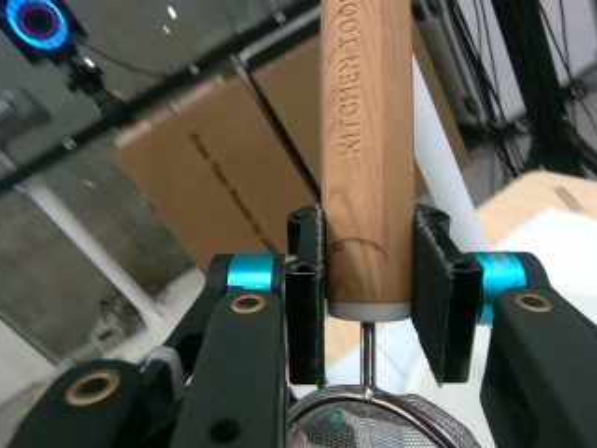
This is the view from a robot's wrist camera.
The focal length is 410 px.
Input: More than 1 meter between the camera and the spot at pixel (81, 279)? Answer in JSON.
Output: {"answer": true}
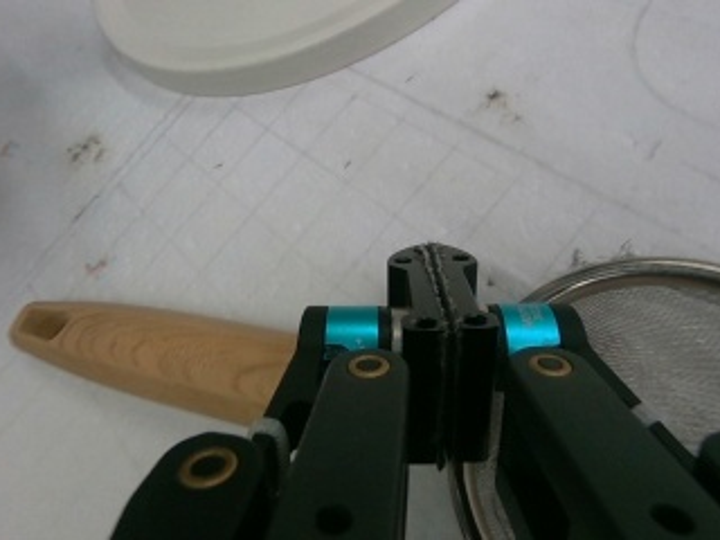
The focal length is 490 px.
Input: More than 0.14 meters between the camera and the spot at pixel (419, 381)? Answer in JSON.
Output: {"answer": false}
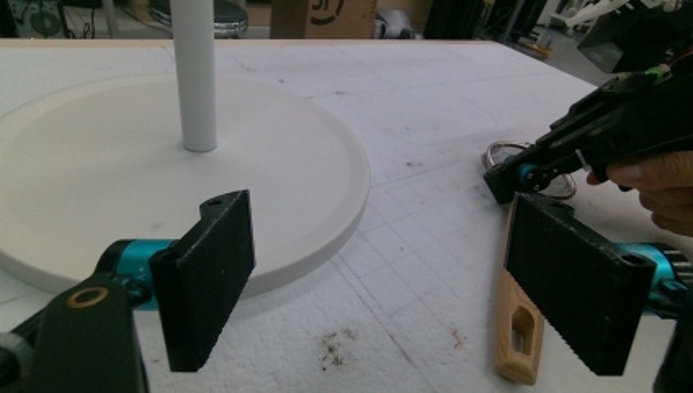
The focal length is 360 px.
Input: More than 0.23 meters between the camera and the spot at pixel (507, 85)? Answer in JSON.
Output: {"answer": true}
